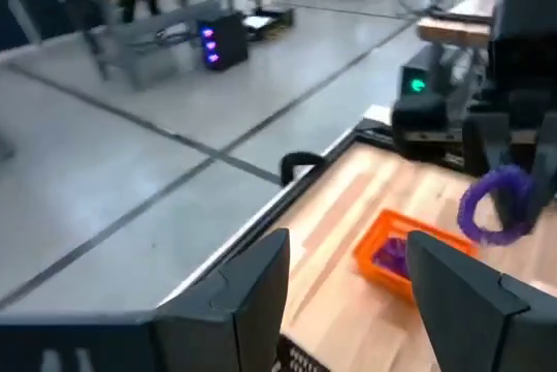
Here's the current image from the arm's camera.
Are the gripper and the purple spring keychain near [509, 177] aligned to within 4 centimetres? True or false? False.
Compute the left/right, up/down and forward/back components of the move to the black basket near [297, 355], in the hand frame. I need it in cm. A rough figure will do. 4 left, 26 down, 20 forward
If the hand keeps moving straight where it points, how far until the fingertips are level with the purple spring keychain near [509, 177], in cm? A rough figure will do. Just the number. 8
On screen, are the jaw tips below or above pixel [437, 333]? Above.
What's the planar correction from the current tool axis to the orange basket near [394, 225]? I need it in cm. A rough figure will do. 10 right, 19 down
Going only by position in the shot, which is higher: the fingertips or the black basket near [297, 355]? The fingertips.
